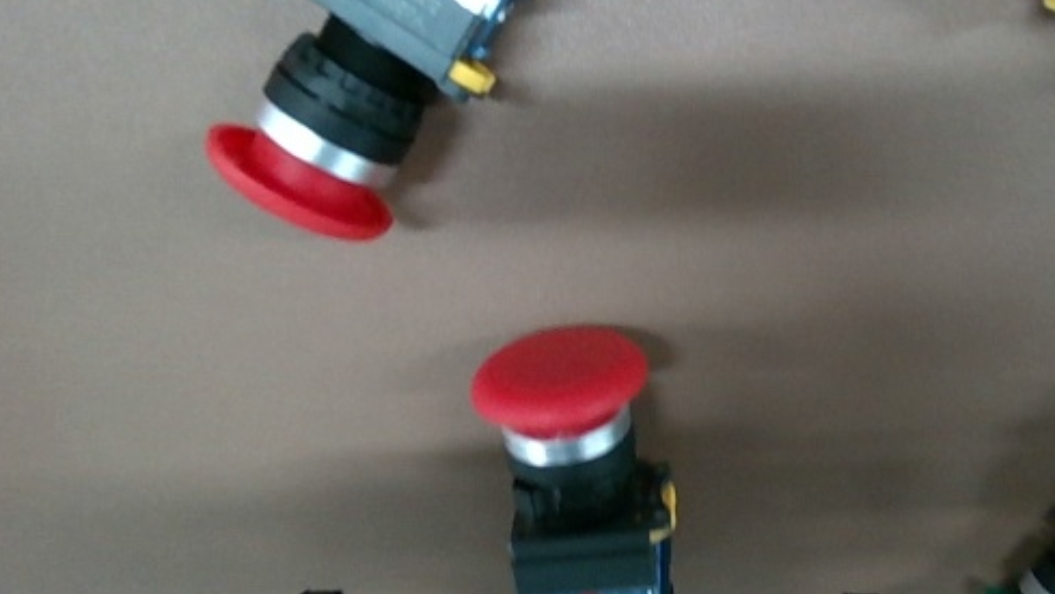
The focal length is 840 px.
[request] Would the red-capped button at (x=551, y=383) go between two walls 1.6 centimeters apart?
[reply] no
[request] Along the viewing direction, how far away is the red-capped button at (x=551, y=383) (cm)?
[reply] 18.1
